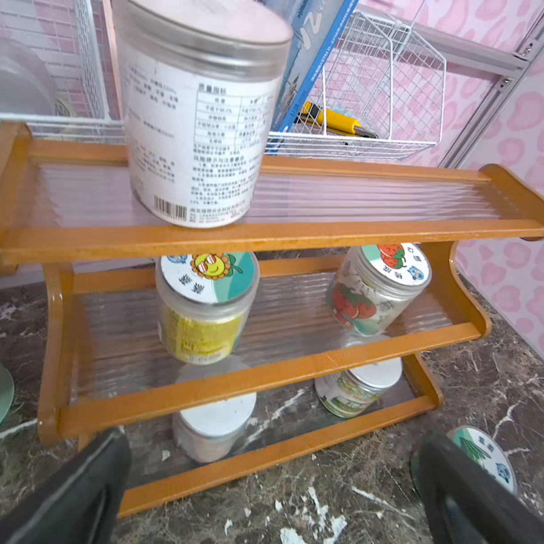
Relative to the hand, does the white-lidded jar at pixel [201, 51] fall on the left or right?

left

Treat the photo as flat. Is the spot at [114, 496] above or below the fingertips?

Below.

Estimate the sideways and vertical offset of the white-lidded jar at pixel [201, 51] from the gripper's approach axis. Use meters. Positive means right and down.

[-0.029, -0.107]

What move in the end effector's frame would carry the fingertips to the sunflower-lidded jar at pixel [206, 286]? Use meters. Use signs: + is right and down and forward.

[-0.049, 0.026, 0.140]

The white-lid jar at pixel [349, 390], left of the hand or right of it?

right

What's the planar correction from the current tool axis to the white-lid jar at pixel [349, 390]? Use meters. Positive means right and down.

[0.098, 0.208]

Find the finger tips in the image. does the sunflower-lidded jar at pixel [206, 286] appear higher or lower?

Higher.

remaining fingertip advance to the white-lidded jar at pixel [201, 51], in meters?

0.086

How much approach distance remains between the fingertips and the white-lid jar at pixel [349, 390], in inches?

8.4

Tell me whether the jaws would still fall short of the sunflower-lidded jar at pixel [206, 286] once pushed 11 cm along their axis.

Yes.

